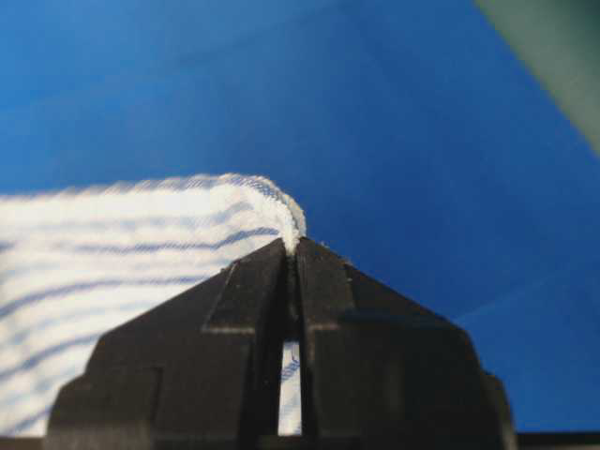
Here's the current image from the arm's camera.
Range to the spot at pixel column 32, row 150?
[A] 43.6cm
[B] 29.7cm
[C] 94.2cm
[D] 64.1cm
A

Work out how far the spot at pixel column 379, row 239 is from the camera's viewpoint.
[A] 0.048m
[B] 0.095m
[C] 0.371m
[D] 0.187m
C

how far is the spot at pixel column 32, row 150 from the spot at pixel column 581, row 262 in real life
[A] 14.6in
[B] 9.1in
A

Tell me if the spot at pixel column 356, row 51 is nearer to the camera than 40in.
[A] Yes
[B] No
A

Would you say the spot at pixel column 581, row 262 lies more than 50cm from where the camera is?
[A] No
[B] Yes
A

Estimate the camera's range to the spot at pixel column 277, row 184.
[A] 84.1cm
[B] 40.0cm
B

